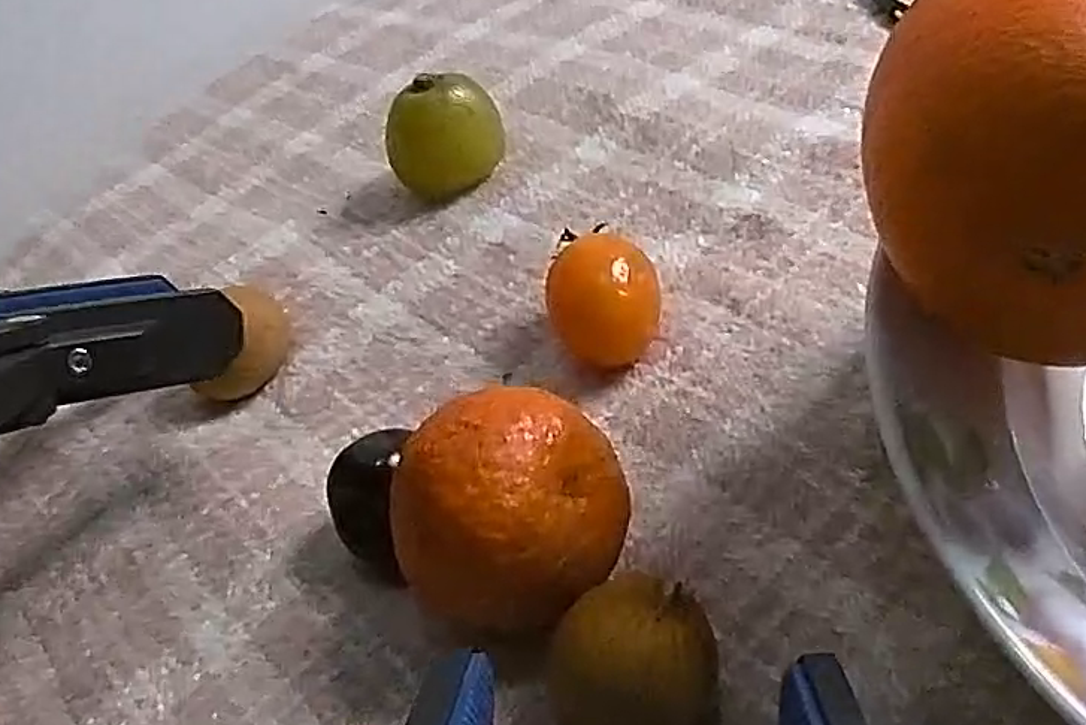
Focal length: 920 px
**Question:** A list sorted from nearest to farthest from the camera puts the green fruit near (x=445, y=135) before the brown-yellow fruit near (x=632, y=665). Is that order wrong or correct?
**Answer:** Wrong

**Question:** Exchanging the green fruit near (x=445, y=135) with the brown-yellow fruit near (x=632, y=665), does the brown-yellow fruit near (x=632, y=665) travel toward the image's right or left side?
**Answer:** Left

**Question:** Sorting by position in the frame with the highest in the image listed first, which of the green fruit near (x=445, y=135) or the small orange tomato near (x=604, y=296) comes first?
**Answer:** The green fruit

